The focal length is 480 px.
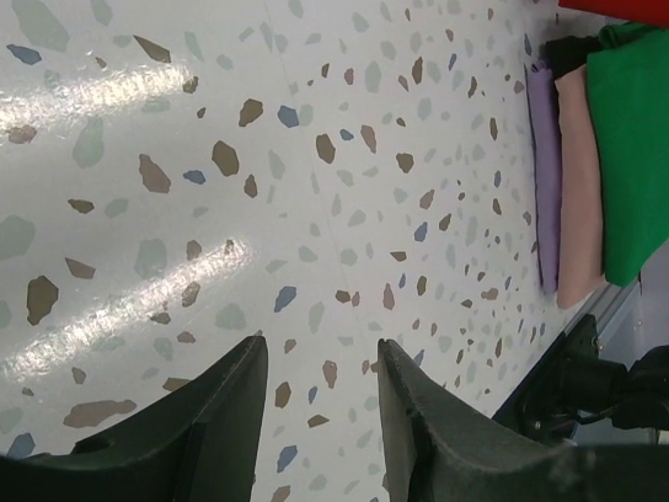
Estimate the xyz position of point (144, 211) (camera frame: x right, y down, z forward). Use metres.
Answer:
(-0.091, -0.019, 0.232)

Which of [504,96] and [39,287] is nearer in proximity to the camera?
[39,287]

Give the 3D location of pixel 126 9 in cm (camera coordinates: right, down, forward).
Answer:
(-9.4, -10.9, 22.1)

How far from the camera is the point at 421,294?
379 mm

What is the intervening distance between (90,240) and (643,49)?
46.2 cm

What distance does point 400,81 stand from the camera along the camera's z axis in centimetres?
34.6

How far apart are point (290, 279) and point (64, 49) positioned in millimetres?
161

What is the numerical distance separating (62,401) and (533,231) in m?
0.445

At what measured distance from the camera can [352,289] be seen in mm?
328

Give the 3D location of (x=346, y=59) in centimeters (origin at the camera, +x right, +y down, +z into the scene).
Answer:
(0.8, -12.3, 31.0)

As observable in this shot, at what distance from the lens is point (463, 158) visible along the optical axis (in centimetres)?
40.4

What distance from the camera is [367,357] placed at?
34.3cm

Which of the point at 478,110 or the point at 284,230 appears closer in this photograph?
the point at 284,230

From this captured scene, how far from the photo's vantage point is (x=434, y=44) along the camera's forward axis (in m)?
0.368

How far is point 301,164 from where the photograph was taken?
0.292 m

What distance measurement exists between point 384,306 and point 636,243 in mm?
283

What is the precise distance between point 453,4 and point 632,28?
0.588ft

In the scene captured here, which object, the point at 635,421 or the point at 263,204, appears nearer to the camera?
the point at 263,204

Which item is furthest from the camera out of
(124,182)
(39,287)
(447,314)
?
(447,314)

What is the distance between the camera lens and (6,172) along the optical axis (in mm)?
195

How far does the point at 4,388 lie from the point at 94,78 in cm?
13.7

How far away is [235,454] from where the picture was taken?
101 millimetres

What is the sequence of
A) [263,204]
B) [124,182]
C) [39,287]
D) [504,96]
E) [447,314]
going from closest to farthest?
[39,287]
[124,182]
[263,204]
[447,314]
[504,96]
